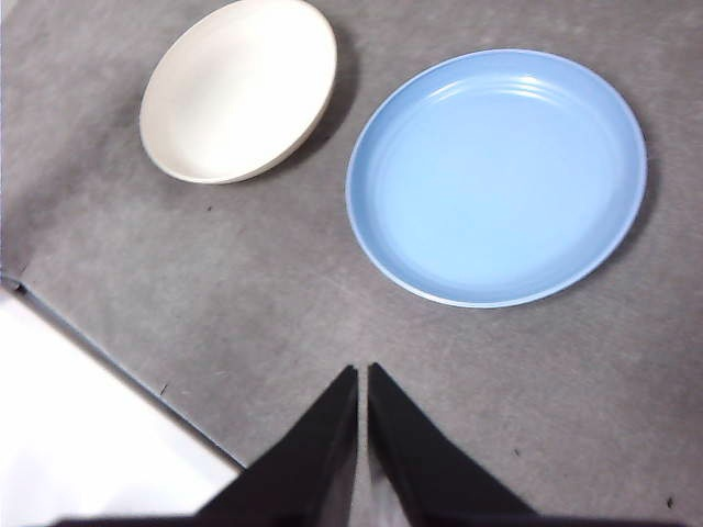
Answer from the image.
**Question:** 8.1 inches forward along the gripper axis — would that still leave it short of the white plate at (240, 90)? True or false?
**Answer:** True.

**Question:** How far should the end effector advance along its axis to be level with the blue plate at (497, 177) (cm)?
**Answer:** ~25.7 centimeters.

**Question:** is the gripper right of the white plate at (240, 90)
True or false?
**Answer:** True.

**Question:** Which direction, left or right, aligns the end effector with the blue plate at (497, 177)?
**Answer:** Right.

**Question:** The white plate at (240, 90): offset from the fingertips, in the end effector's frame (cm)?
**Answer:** Left 11.4 centimeters, up 5.3 centimeters, forward 39.5 centimeters.

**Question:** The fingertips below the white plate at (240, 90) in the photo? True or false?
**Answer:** True.

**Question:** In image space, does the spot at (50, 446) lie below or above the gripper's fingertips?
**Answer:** Below.

